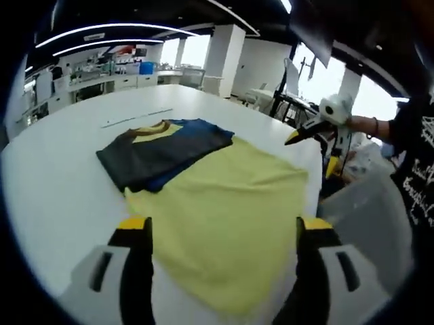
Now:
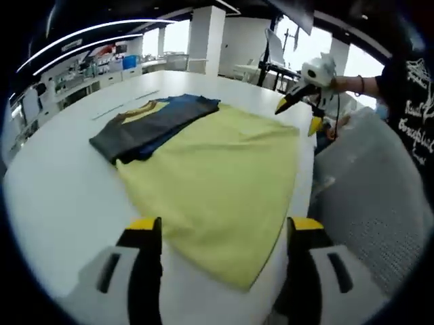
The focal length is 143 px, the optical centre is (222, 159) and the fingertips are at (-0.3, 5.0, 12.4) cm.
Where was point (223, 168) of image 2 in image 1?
[231, 214]
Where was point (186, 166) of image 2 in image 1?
[196, 207]
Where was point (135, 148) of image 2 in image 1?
[145, 179]
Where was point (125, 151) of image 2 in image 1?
[135, 180]
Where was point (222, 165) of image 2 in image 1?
[230, 210]
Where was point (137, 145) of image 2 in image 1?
[148, 176]
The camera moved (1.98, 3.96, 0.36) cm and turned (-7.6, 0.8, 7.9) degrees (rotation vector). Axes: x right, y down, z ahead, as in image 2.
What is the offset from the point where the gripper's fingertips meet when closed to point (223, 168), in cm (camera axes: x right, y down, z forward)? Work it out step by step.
Same point in image 1: (231, 214)
Lens distortion: too large to triangulate
Estimated depth ≈ 21.4 cm
Right of the camera = (x − centre x) × depth ÷ focal length = (223 − 222) × 21.4 ÷ 143 = 0.1 cm
Down from the camera = (y − centre y) × depth ÷ focal length = (168 − 159) × 21.4 ÷ 143 = 1.3 cm
Offset = (right, down, depth) − fingertips = (0.1, 1.3, 21.4) − (-0.3, 5.0, 12.4) = (0.4, -3.7, 9.0) cm
If I closed now, would that point be between the fingertips? no
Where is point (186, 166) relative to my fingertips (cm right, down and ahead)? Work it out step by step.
Same point in image 1: (196, 207)
Lens distortion: too large to triangulate
Estimated depth ≈ 20.9 cm
Right of the camera = (x − centre x) × depth ÷ focal length = (186 − 222) × 20.9 ÷ 143 = -5.3 cm
Down from the camera = (y − centre y) × depth ÷ focal length = (166 − 159) × 20.9 ÷ 143 = 1.0 cm
Offset = (right, down, depth) − fingertips = (-5.3, 1.0, 20.9) − (-0.3, 5.0, 12.4) = (-5.0, -4.0, 8.5) cm
If I closed now, would that point be between the fingertips? no
